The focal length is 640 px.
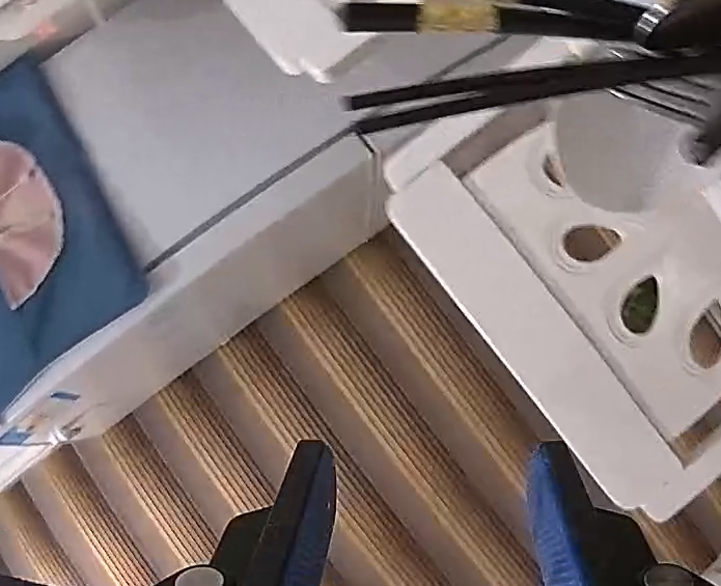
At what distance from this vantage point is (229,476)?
1.499 meters

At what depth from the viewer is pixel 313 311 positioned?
157.2 cm

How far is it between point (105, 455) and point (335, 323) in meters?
0.685

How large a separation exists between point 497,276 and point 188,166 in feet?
2.143

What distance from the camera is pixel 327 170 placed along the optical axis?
98.6 centimetres

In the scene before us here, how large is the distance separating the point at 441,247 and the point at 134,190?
64.9 centimetres

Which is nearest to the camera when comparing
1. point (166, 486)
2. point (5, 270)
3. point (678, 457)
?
point (678, 457)

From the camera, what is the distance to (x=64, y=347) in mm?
894

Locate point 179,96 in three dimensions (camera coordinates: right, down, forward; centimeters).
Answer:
(-30.2, -32.1, 99.5)

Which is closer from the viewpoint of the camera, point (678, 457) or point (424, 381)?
point (678, 457)

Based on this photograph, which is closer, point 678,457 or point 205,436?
point 678,457

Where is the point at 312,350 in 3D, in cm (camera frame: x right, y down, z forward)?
(-11.7, 13.9, 155.6)

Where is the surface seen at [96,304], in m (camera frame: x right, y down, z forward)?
(-0.398, 0.017, 0.907)

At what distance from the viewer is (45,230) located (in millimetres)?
928

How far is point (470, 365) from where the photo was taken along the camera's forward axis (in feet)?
5.050

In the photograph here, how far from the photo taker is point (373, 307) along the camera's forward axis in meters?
1.573

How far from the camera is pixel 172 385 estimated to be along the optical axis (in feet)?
5.038

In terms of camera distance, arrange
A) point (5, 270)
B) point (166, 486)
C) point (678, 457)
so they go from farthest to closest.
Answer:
point (166, 486), point (5, 270), point (678, 457)

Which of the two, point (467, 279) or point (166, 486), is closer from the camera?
point (467, 279)

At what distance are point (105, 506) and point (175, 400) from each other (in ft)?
1.119

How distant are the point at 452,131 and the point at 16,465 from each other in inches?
59.83

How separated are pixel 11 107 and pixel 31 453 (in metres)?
0.946

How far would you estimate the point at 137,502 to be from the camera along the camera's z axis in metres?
1.484
